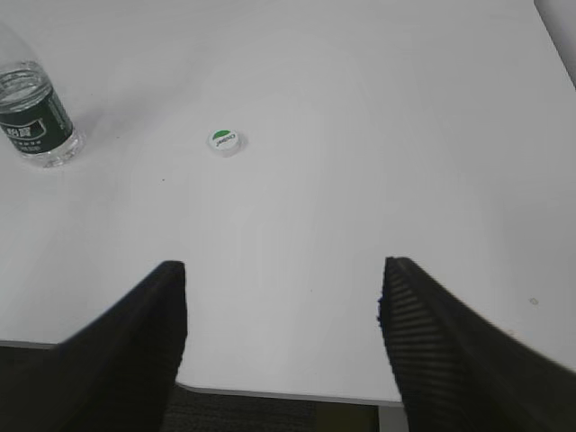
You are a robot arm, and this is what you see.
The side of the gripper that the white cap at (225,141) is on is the left.
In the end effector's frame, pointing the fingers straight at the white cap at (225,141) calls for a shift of 6 cm to the left and 6 cm down.
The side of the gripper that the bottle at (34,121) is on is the left.
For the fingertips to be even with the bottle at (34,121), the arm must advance 30 cm.
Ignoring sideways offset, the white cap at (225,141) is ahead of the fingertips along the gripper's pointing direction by 35 cm.
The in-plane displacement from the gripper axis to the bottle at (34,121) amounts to 22 cm to the left and 3 cm down.
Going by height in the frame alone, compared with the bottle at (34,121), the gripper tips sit lower.
